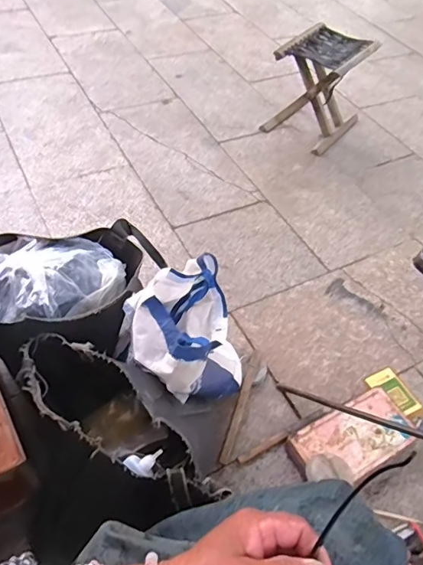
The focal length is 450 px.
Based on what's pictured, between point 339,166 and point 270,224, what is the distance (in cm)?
33.7

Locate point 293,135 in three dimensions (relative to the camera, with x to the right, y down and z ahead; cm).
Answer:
(25.2, -45.1, 138.8)

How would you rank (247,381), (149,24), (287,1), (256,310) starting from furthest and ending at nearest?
(287,1), (149,24), (256,310), (247,381)

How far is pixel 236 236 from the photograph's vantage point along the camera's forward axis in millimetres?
1127

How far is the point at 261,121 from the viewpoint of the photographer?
4.688 feet

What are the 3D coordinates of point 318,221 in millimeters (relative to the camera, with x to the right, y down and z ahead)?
(282, -160, 1185)

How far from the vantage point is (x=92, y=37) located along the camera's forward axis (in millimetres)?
1645

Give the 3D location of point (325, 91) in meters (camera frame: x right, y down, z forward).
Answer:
(0.325, -0.544, 1.286)

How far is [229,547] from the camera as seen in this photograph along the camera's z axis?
0.304m

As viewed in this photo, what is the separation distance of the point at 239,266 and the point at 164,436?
18.61 inches

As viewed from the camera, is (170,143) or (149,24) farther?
(149,24)

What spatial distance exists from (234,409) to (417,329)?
1.515ft

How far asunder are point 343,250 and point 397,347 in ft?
0.921

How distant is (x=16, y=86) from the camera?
1.424 m

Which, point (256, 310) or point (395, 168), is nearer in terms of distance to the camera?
point (256, 310)

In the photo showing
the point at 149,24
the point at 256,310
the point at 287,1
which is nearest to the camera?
the point at 256,310

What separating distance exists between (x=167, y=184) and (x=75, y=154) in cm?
28.4

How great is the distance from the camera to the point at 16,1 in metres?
1.739

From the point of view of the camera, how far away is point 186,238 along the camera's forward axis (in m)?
1.110

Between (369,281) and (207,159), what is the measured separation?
0.566 m

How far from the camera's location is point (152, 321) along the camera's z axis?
67.5 centimetres

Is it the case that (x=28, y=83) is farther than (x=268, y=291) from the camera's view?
Yes

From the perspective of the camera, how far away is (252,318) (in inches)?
39.00
